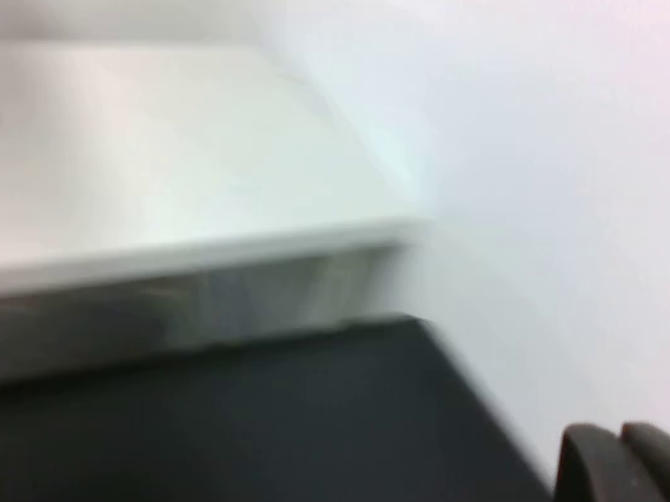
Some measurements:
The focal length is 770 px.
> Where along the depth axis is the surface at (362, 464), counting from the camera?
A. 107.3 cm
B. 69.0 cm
B. 69.0 cm
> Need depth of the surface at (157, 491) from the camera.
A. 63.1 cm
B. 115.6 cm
A. 63.1 cm
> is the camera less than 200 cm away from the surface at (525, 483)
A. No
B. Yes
B. Yes
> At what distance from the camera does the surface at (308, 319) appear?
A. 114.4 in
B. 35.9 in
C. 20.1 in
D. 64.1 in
B. 35.9 in
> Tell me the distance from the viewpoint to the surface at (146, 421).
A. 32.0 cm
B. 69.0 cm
B. 69.0 cm
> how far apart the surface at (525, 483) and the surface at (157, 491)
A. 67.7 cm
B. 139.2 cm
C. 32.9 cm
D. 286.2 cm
C. 32.9 cm
